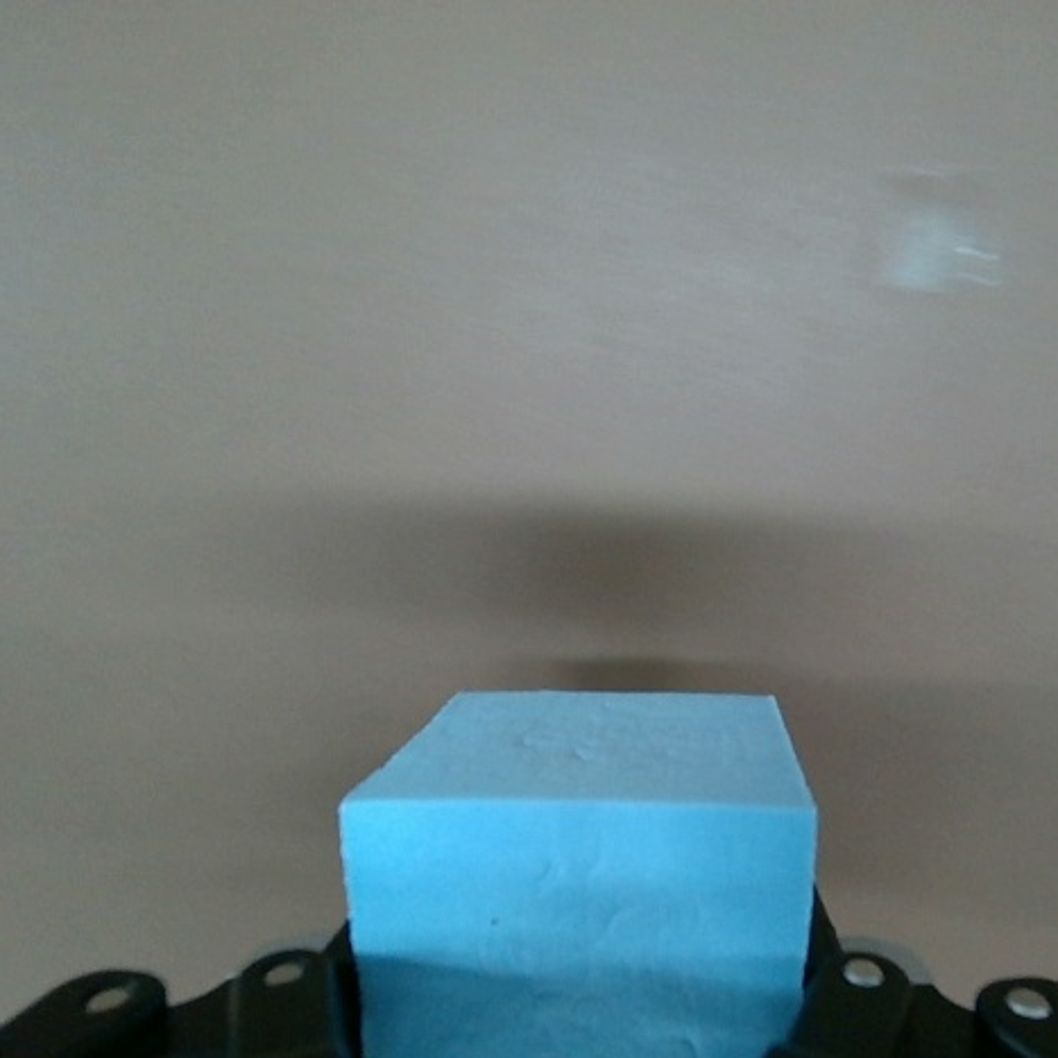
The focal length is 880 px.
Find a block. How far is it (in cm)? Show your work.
Position in the image: (583, 871)
Edges: (347, 889), (812, 889)
Span in pixels = 812 - 347 = 465 px
Physical span ≈ 5.9 cm
Distance from the camera = focal length × physical span / span in pixels = 880 × 5.9 / 465 = 11.2 cm
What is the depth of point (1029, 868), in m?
0.247
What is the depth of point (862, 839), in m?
0.245
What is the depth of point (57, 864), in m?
0.250
